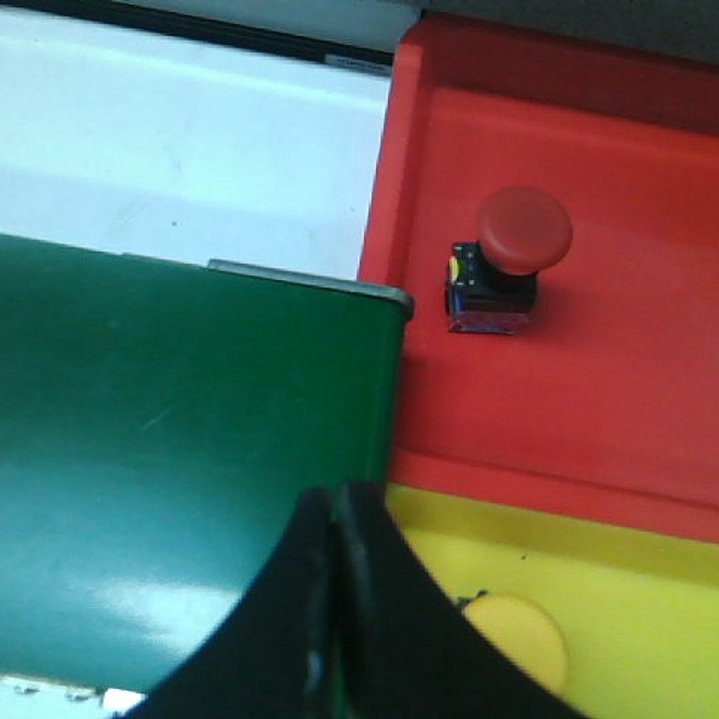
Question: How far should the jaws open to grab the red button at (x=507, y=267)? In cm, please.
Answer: About 3.7 centimeters.

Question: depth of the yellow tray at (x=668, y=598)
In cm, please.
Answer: 31.2 centimeters from the camera.

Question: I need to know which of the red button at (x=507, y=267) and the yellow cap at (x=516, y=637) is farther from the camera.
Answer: Probably the red button.

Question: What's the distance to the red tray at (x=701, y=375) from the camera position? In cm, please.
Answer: Estimated at 35.5 centimeters.

